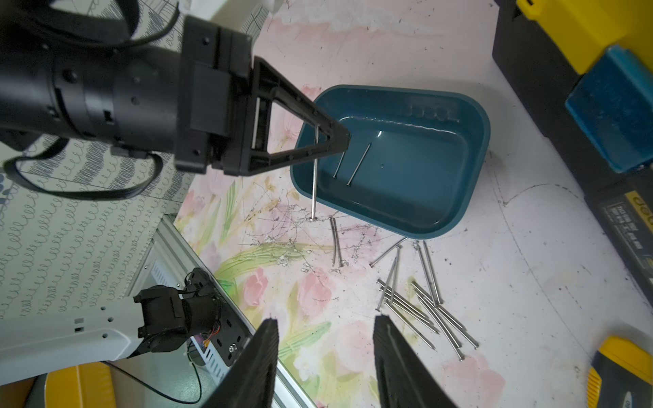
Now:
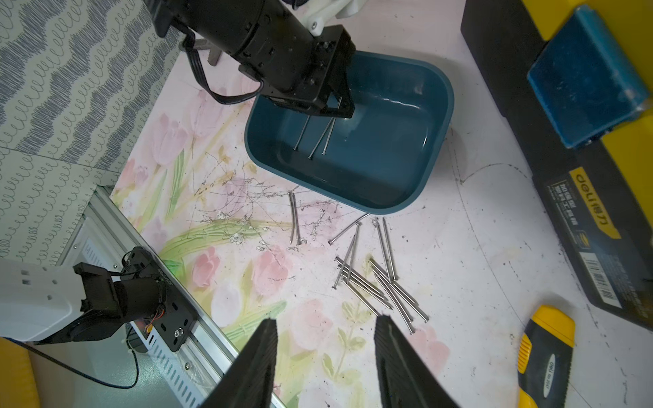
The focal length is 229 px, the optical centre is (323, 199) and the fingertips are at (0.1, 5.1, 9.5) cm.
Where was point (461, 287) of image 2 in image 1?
[512, 313]
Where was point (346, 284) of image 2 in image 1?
[389, 307]
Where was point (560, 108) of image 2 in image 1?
[604, 135]
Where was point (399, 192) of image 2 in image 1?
[439, 216]
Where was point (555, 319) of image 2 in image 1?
[627, 352]
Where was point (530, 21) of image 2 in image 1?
[562, 56]
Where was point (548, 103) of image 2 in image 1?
[590, 129]
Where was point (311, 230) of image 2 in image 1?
[352, 253]
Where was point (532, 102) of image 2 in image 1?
[574, 125]
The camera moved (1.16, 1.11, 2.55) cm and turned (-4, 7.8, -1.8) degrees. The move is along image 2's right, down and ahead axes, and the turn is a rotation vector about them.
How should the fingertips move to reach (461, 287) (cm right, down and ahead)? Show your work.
In image 1: (512, 313)
Lens distortion: small
With the camera's turn undone = (512, 313) rotated by (4, -7.8, 1.8) degrees = (457, 289)
Parallax in x = 457 − 461 = -4 px, too small to triangulate
Estimated depth ≈ 26.3 cm
Right of the camera ≈ 15.9 cm
Down from the camera ≈ 9.5 cm
From the fingertips = (right, down, depth) − fingertips = (15.9, 9.5, 26.3) − (0.1, 5.1, 9.5) = (15.8, 4.4, 16.8) cm
Would the fingertips close on that exact spot? no
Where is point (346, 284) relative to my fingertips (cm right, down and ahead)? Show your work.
In image 1: (389, 307)
Lens distortion: small
With the camera's turn undone = (389, 307) rotated by (4, -7.8, 1.8) degrees = (352, 287)
Parallax in x = 352 − 346 = 6 px, too small to triangulate
Estimated depth ≈ 30.4 cm
Right of the camera ≈ 3.0 cm
Down from the camera ≈ 10.6 cm
From the fingertips = (right, down, depth) − fingertips = (3.0, 10.6, 30.4) − (0.1, 5.1, 9.5) = (2.9, 5.5, 20.9) cm
Would the fingertips close on that exact spot? no
